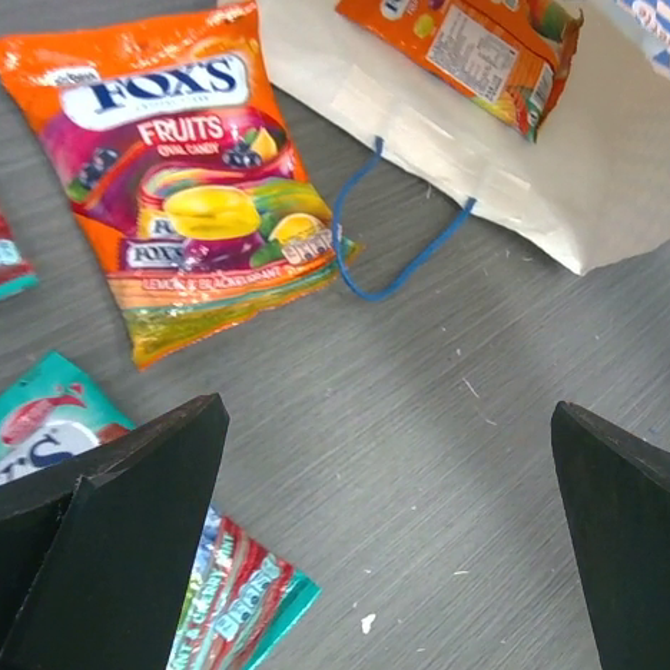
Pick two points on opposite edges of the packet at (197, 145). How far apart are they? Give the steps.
Actual size ≈ 12.5 cm
Edge pixels: (70, 202), (278, 109)
Apparent size = √((278 − 70)² + (202 − 109)²) = 228 px
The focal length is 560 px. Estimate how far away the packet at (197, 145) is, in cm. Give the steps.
Depth = focal length × actual size ÷ apparent size = 560 × 12.5 ÷ 228 = 30.7 cm
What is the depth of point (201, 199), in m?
0.288
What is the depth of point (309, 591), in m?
0.283
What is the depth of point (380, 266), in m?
0.356
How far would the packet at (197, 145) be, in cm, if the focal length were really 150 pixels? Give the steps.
Depth = focal length × actual size ÷ apparent size = 150 × 12.5 ÷ 228 = 8.2 cm
